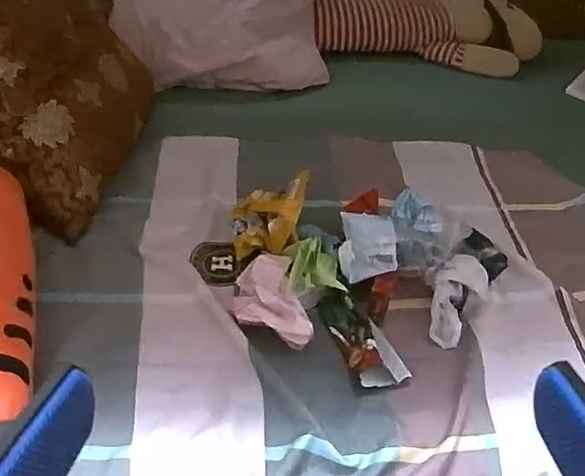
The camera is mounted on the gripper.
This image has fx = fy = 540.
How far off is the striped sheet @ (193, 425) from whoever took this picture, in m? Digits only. 0.496
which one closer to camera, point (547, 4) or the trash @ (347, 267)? trash @ (347, 267)
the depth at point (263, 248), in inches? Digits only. 26.4
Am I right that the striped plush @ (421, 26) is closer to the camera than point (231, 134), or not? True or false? false
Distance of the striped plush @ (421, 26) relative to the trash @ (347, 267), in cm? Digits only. 93.3
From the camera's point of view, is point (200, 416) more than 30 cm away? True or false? true
